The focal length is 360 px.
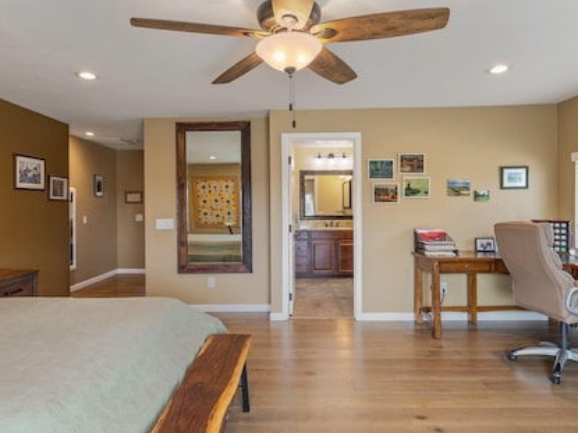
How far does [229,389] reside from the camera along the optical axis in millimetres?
1590

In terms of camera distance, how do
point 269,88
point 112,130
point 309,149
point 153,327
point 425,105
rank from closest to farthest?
point 153,327 < point 269,88 < point 425,105 < point 112,130 < point 309,149

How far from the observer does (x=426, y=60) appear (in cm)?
266

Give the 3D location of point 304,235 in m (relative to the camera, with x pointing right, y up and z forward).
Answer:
(0.27, -0.34, 6.46)

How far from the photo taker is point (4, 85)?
3.13 metres

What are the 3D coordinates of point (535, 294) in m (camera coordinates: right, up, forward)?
(1.95, -0.61, 2.86)

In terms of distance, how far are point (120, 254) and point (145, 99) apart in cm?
404

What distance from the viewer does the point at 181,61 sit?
103 inches

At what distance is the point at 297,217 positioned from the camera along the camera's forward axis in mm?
6842

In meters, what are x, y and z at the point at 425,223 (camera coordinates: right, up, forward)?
(1.51, -0.07, 4.00)

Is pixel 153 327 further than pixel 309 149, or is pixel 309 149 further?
pixel 309 149

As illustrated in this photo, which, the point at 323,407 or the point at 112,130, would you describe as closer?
the point at 323,407

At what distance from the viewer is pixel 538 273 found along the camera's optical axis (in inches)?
108

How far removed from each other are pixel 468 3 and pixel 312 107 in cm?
210

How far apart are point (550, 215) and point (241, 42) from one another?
3.73 meters

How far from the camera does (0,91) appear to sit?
329 centimetres

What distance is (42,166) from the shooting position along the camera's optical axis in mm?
4116

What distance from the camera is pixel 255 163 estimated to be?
428 centimetres

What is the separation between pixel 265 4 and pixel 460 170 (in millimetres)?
3091

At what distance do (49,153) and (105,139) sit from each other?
5.14ft

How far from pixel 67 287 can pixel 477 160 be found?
5172mm

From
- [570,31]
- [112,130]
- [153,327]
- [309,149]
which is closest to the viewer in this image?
[153,327]

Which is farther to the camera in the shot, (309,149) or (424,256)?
(309,149)
